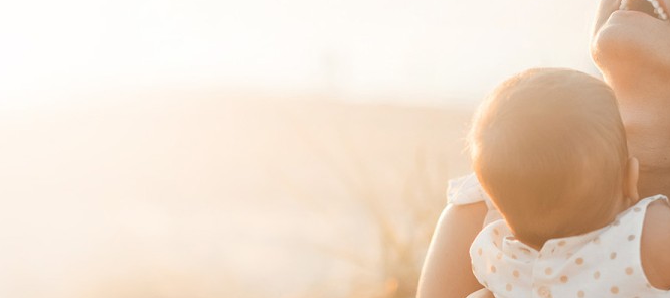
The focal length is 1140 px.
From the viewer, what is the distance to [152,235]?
11496 mm

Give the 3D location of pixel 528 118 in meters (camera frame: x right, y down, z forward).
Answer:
(0.40, -0.06, 2.33)

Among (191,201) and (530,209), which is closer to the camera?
(530,209)

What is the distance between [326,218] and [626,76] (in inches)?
461

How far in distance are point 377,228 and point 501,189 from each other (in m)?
3.87

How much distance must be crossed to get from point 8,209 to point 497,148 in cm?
975

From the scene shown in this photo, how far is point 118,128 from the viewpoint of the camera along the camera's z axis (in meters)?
18.9

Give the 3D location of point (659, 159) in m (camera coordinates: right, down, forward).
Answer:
(0.77, 0.03, 2.68)

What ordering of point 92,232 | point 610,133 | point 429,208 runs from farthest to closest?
point 92,232 → point 429,208 → point 610,133

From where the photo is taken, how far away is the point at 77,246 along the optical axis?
28.0 feet

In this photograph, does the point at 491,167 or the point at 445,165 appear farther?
the point at 445,165

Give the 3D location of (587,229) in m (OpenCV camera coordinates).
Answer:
(0.52, 0.17, 2.34)

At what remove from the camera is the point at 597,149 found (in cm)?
227

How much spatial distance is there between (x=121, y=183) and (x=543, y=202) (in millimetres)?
13512

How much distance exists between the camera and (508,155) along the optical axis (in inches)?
91.5

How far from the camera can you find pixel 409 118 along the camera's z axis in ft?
79.4

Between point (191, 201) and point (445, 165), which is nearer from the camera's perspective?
point (445, 165)

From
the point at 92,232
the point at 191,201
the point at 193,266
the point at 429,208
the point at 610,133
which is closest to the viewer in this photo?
the point at 610,133

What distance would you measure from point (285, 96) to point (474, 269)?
2198cm

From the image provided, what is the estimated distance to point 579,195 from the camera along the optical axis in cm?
228

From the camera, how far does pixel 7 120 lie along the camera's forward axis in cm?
1852

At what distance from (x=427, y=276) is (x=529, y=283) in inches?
13.8

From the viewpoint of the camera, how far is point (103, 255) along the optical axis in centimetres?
789
